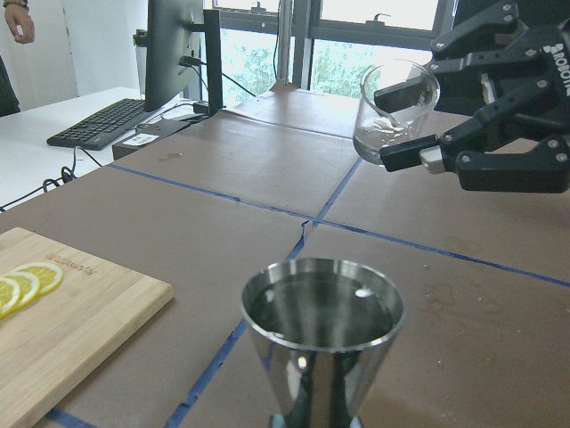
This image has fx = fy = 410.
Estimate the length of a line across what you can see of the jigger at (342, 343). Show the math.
True size ≈ 3.6 cm
Opposite edges: (254, 343), (391, 343)
Size in pixels = 391 − 254 = 137 px
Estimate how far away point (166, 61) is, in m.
0.948
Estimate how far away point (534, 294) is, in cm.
49.6
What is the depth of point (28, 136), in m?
1.116
